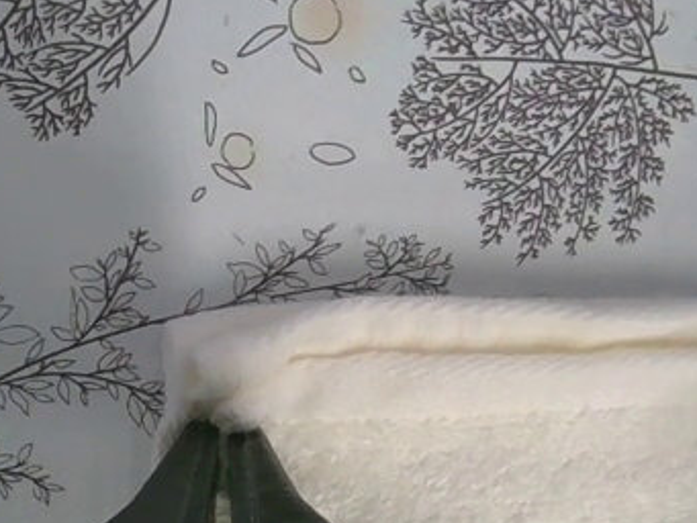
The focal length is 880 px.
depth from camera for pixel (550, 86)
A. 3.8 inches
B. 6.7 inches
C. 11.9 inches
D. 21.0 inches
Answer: B
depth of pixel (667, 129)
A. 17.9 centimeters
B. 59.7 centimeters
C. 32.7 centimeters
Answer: A
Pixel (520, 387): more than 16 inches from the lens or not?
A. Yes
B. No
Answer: B
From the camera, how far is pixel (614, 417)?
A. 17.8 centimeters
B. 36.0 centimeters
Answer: A
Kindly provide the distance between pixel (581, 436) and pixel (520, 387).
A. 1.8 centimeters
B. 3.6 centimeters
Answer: A
